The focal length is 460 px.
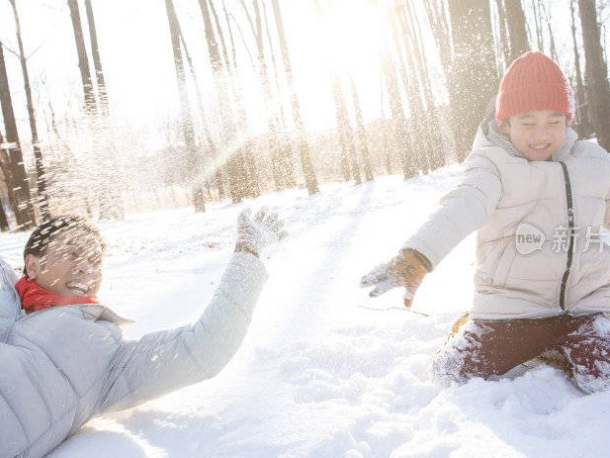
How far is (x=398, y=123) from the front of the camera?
1235 cm

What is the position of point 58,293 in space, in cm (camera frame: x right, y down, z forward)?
(-84, 22, 165)

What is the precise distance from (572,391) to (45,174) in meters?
11.0

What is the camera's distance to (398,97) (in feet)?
41.1

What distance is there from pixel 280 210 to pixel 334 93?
437cm

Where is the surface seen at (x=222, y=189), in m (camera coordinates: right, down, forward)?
(-2.88, -1.40, 16.63)

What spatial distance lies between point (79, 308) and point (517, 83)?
178cm

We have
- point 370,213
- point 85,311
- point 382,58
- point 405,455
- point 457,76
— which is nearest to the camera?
point 405,455

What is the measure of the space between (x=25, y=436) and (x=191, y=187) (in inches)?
414

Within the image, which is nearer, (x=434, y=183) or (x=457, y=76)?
(x=457, y=76)

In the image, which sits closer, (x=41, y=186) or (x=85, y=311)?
(x=85, y=311)

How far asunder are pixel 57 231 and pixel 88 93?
339 inches

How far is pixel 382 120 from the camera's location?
30641 millimetres

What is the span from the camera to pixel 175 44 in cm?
1093

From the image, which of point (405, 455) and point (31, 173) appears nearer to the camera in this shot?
point (405, 455)

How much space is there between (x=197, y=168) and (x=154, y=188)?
1.52 m

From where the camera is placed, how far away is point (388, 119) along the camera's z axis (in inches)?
1068

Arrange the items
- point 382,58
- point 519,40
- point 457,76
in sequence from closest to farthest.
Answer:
point 457,76, point 519,40, point 382,58

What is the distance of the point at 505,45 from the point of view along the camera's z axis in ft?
54.7

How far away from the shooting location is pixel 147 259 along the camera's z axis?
226 inches

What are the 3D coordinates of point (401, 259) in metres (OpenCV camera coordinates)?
(0.30, 0.09, 1.39)

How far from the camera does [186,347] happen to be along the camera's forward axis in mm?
1647

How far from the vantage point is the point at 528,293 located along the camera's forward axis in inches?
64.9
